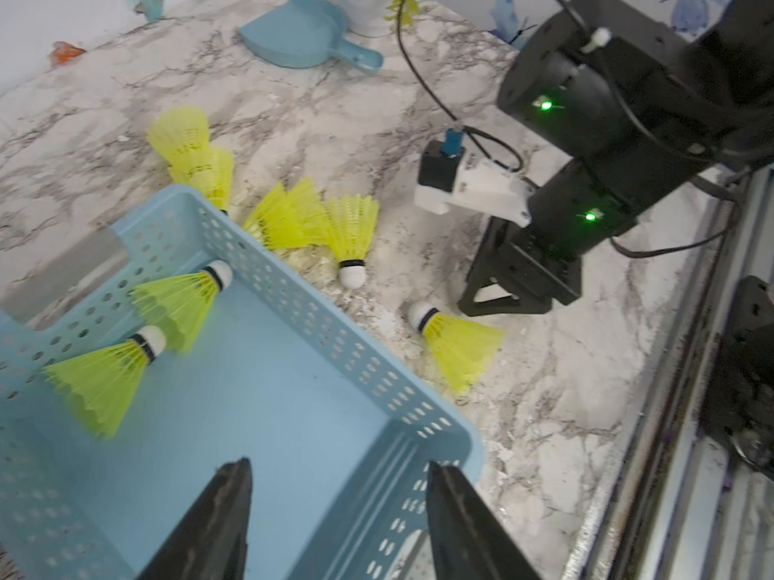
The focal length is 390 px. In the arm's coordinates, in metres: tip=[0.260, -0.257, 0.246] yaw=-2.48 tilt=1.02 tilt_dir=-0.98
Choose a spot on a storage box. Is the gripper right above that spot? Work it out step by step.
Storage box: pixel (346, 350)
Where the gripper would land: (300, 501)
Error right in the image ≈ 0.030 m
Error up in the image ≈ 0.094 m
Image right, in the arm's axes = (cos(yaw), sin(yaw)) = (cos(-2.48), sin(-2.48)) = (-0.789, -0.614)
Image up, in the arm's axes = (-sin(yaw), cos(yaw)) = (0.614, -0.789)
Move = error right × image right + error up × image up = 0.030 × (-0.789, -0.614) + 0.094 × (0.614, -0.789) = (0.034, -0.093) m
Target = tip + move = (0.260, -0.257) + (0.034, -0.093) = (0.294, -0.350) m
Length of the move = √(0.034² + (-0.093)²) = 0.099 m
Lined up (within 0.02 m)? 0.099 ≥ 0.02, so no
